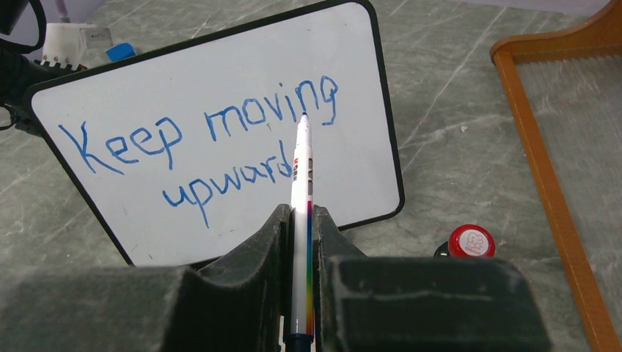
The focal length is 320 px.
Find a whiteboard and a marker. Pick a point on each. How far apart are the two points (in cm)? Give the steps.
Whiteboard: at (177, 169), depth ≈ 29.3 cm
Marker: at (298, 337), depth ≈ 9.8 cm
Gap in the image plane ≈ 13.5 cm
Depth gap = 29.3 - 9.8 = 19.5 cm
Straight-line distance = √(gap in the image plane² + depth gap²) = √(13.5² + 19.5²) = 23.7 cm
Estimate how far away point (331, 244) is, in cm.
9.7
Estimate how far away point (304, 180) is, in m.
0.152
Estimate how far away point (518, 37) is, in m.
0.413
